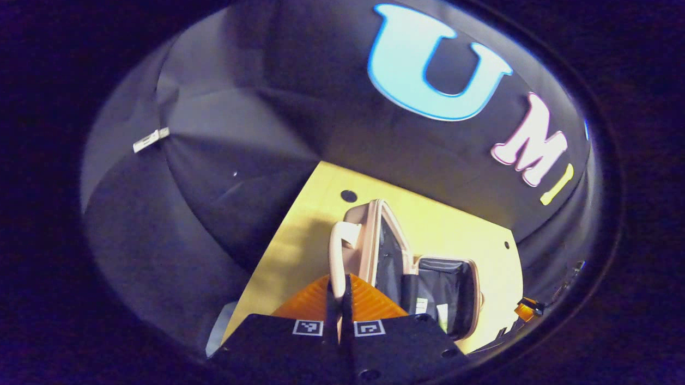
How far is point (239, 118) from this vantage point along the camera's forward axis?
36.7cm

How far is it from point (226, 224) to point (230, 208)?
2.40 inches

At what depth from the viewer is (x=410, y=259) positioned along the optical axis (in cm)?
35.0

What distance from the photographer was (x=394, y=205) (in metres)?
0.58

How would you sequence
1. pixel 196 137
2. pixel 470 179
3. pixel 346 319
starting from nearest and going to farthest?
pixel 346 319
pixel 196 137
pixel 470 179

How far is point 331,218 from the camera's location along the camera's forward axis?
483 mm

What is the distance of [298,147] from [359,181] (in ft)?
0.83

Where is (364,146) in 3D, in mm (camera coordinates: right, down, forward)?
(65, -154, 496)

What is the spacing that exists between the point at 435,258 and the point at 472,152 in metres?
0.34

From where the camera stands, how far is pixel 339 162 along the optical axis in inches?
24.07

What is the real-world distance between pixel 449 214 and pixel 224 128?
83.7 cm

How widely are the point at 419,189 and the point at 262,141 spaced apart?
1.847ft

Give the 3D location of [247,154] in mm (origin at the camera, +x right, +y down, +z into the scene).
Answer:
(-283, -130, 452)

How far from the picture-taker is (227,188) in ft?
1.51

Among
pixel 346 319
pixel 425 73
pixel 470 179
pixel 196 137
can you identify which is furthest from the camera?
pixel 470 179

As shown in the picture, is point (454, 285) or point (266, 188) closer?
point (454, 285)

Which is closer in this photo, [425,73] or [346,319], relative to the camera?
[346,319]

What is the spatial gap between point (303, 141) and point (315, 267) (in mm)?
428

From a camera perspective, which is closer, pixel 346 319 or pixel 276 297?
pixel 346 319

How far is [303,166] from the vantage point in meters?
0.63

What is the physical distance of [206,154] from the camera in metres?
0.34

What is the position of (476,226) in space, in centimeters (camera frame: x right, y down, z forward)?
(59.7, 16.6, 59.4)

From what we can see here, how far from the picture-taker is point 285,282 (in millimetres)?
311
